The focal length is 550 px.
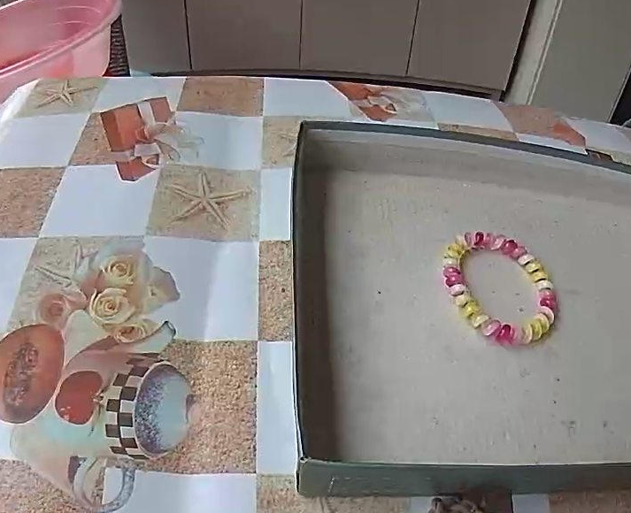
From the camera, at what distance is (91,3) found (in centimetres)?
91.2

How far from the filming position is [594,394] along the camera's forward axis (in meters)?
0.239

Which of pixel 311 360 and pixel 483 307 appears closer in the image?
pixel 311 360

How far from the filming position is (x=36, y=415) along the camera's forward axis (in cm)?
20.9

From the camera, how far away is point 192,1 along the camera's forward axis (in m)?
1.284

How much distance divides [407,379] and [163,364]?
111 millimetres

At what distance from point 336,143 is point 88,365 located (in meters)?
0.192

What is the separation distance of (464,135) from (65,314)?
25.0 cm

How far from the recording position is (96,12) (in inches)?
35.83

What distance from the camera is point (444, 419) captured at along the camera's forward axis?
0.742 feet

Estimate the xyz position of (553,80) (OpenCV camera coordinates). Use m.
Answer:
(0.613, -0.495, 1.298)

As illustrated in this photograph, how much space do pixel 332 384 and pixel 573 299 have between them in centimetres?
14.9

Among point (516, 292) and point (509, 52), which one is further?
point (509, 52)

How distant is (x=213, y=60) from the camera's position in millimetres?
1426

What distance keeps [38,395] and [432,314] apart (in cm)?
19.1

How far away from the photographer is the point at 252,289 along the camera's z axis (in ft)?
0.902

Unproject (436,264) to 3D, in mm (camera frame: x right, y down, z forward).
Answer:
(65, 3, 290)

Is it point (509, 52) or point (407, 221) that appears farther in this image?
point (509, 52)

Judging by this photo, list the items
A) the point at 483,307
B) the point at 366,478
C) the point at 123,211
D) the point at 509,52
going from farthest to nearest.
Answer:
1. the point at 509,52
2. the point at 123,211
3. the point at 483,307
4. the point at 366,478

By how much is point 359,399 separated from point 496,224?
15.0 cm

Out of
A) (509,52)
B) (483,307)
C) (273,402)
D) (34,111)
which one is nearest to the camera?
(273,402)

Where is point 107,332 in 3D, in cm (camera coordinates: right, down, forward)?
(-9.8, 3.3, 24.3)

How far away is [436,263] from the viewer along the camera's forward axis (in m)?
0.291
